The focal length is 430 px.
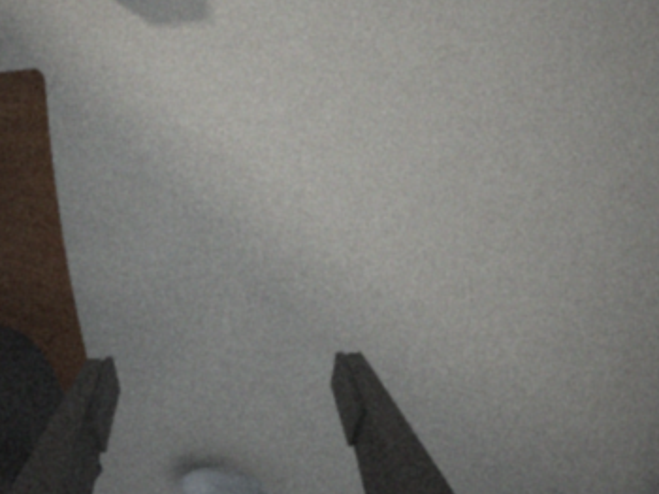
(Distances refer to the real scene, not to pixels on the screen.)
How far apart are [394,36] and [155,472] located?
45.1cm

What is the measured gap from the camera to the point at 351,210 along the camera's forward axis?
244 millimetres

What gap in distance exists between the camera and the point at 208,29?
20.8 cm

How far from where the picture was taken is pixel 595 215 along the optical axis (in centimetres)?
22.8

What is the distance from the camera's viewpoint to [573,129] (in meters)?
0.209

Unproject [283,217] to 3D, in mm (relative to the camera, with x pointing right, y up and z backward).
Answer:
(-27, 17, -251)

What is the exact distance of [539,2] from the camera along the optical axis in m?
0.184

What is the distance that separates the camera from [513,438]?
30.5 cm

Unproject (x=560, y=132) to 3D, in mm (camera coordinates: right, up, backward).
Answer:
(131, 56, -211)

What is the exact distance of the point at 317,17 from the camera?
201 mm

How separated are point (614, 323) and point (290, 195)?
23.9 cm

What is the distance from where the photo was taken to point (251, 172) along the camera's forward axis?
9.50 inches

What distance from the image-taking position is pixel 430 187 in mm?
233

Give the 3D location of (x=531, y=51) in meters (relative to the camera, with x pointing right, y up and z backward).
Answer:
(0.112, 0.095, -0.196)
